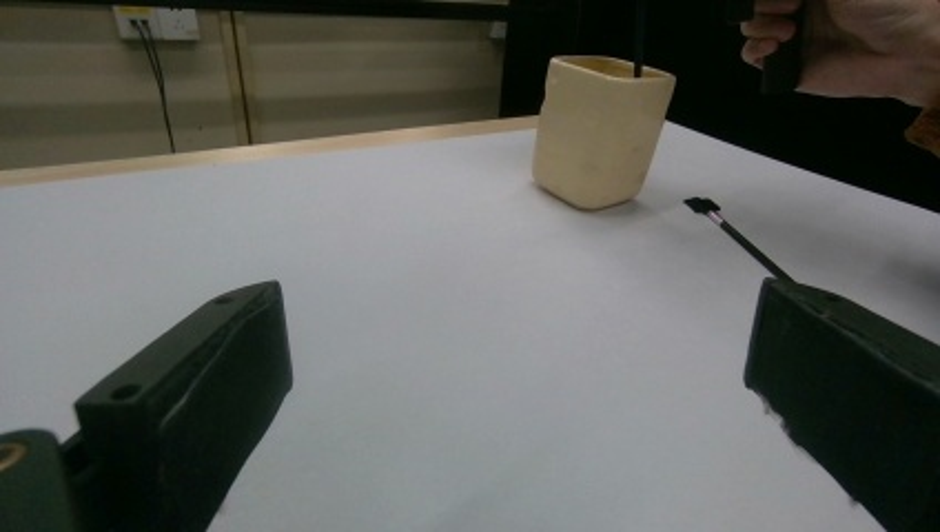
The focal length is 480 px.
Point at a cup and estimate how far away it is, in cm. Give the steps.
Position in the image: (601, 118)
Opposite edges: (539, 117), (655, 148)
Size in pixels = sqrt((655 - 539)^2 + (148 - 117)^2) = 120 px
Actual size: about 10.0 cm
Distance = focal length * actual size / size in pixels = 480 * 10.0 / 120 = 40.0 cm
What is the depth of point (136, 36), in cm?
115.5
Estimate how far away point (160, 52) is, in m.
1.207
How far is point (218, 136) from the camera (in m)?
1.395
